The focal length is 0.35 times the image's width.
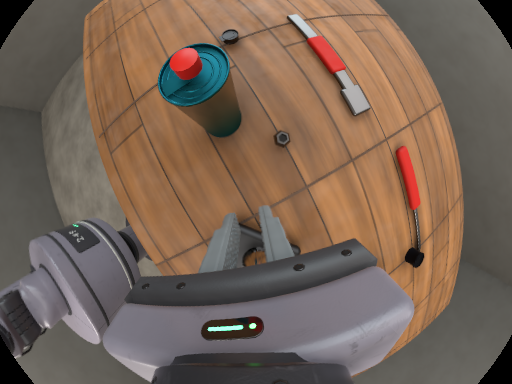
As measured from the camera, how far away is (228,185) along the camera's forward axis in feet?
0.83

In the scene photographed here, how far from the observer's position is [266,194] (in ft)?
0.84

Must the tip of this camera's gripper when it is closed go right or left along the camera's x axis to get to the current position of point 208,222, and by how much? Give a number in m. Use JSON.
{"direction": "left", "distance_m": 0.066}

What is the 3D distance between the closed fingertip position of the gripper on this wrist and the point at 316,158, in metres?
0.14

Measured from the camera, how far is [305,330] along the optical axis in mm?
35

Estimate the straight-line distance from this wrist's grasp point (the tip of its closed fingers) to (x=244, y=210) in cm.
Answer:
7.7

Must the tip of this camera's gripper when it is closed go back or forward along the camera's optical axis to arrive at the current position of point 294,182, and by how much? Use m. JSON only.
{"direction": "forward", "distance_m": 0.072}

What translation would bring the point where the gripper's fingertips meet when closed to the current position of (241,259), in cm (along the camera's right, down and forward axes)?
(-1.4, 7.0, 6.4)

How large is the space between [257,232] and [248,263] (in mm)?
48

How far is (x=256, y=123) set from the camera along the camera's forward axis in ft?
0.80

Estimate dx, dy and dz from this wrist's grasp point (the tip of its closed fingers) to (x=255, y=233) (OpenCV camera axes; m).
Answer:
(0.006, 0.029, 0.062)

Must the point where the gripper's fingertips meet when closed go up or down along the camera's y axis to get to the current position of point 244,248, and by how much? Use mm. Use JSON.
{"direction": "down", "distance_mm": 52}

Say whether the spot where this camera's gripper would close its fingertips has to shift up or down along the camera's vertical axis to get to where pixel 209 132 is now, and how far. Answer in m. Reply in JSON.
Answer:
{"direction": "up", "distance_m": 0.110}

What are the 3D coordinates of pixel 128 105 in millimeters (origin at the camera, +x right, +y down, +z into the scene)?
(-229, -155, 233)

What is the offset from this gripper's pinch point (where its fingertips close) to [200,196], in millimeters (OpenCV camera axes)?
(-76, -23, 73)

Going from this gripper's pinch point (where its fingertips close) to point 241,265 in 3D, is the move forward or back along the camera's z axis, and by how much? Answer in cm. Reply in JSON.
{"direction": "forward", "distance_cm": 6.5}

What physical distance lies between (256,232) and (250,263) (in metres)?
0.05

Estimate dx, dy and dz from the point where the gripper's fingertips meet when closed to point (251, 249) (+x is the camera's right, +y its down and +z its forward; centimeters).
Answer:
(0.1, 5.2, 5.7)

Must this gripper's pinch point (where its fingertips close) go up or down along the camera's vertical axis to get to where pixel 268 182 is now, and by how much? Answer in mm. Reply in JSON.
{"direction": "up", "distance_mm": 43}

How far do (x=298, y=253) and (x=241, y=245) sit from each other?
0.09m
